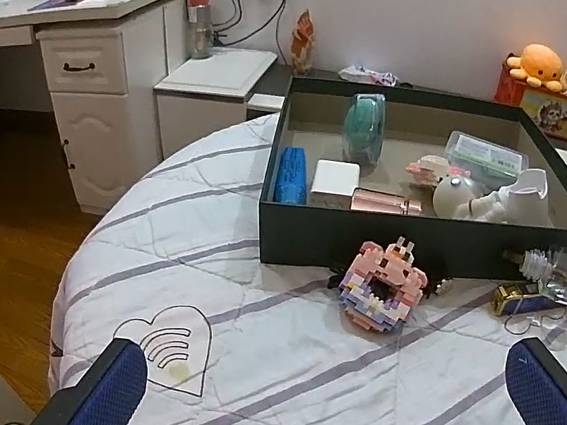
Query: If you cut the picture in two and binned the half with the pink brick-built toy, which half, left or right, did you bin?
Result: right
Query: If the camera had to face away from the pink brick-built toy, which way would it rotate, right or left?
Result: left
